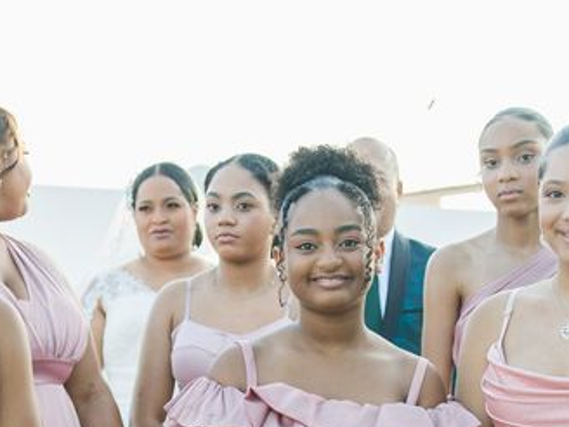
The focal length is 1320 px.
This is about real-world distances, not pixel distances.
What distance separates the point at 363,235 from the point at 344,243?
0.06 metres

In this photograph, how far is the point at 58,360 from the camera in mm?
4101

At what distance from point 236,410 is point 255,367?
0.55 feet

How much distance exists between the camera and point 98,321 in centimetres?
640

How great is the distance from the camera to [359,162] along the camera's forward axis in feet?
12.6

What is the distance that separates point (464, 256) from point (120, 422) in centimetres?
132

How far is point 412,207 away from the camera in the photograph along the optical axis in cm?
1935

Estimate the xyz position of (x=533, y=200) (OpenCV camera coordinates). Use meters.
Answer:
(0.87, -0.05, 4.63)

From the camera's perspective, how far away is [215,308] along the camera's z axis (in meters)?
4.79

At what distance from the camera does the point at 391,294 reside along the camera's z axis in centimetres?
502

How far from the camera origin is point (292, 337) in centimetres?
365

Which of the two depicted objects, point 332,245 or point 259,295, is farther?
point 259,295

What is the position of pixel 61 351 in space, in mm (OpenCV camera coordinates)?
(-689, 426, 4101)

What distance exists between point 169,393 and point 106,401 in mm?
474

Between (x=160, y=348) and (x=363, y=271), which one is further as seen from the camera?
(x=160, y=348)

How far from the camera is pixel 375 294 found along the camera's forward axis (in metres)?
5.04

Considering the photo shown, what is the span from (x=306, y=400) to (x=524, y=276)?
4.64ft

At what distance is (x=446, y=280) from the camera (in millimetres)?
4589

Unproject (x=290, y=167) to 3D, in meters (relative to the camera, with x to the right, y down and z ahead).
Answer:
(0.02, -0.13, 3.84)

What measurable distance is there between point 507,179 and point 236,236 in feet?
3.26

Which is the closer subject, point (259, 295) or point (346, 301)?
point (346, 301)
